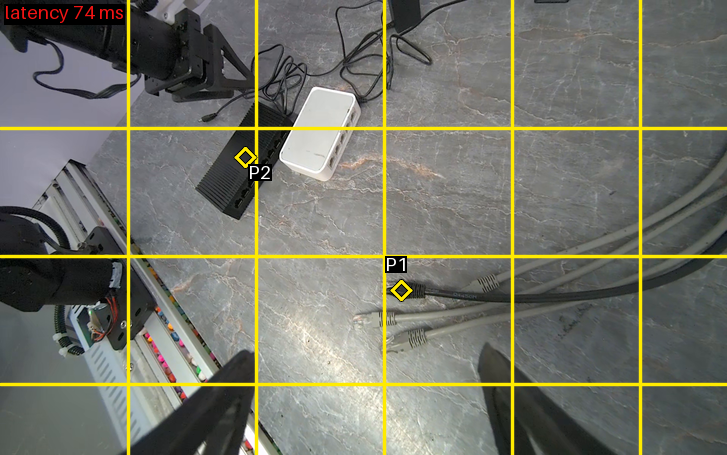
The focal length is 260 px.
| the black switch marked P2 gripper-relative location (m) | 0.154 to the left; 0.005 up; 0.269 forward |
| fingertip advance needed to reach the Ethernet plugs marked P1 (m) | 0.125 |
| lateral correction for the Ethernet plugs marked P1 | right |
